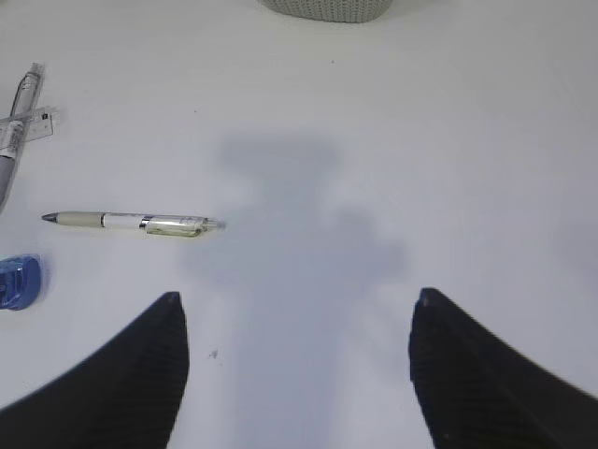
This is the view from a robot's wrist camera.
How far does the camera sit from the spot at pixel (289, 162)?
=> 38.0 cm
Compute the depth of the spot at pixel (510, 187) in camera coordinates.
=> 35.5 cm
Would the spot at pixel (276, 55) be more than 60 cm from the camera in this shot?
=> no
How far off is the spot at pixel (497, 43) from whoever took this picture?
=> 39.3 cm
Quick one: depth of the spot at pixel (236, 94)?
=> 40.3 cm
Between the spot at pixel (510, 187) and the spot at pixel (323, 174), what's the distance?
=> 14.4 cm
